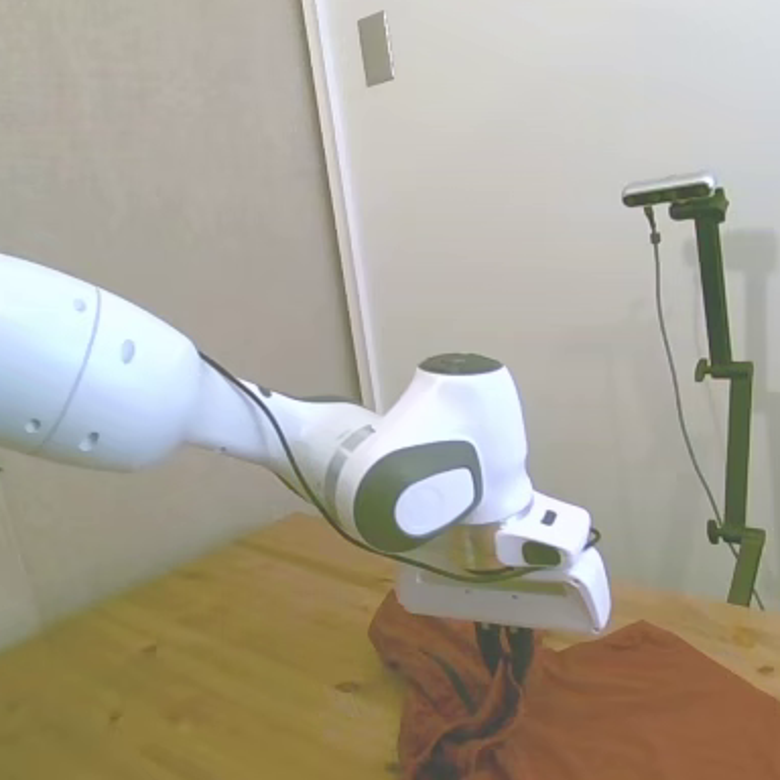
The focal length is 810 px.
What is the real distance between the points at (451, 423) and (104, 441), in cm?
25.9
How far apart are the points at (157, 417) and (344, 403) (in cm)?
24.7
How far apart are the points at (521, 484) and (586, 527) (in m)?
0.069
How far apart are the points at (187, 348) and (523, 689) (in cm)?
47.1
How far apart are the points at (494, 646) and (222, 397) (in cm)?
35.2
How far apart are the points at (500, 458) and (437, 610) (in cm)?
19.4
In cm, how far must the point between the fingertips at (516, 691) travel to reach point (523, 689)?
2.1
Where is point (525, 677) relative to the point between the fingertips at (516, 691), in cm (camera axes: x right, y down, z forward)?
0.4, -2.2, -2.7
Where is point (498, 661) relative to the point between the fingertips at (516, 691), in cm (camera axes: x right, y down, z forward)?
-2.0, -3.6, -2.2
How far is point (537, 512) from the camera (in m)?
0.698
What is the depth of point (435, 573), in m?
0.752
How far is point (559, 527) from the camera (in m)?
0.685
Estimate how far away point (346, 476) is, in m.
0.618
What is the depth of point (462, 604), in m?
0.751
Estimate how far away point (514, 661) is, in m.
0.764
